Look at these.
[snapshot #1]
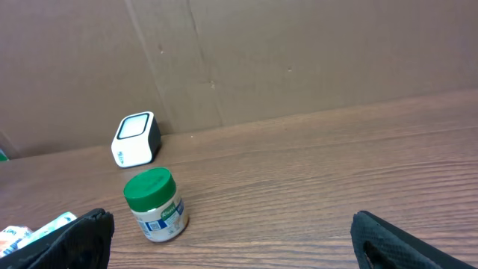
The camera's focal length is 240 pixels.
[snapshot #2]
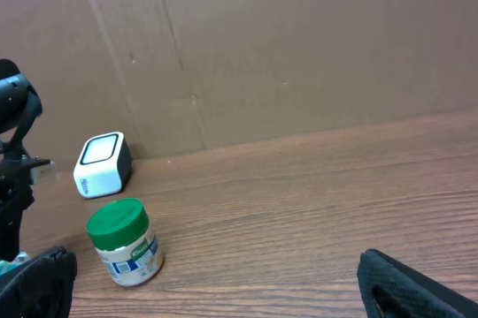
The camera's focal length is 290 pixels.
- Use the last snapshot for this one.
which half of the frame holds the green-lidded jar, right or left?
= left
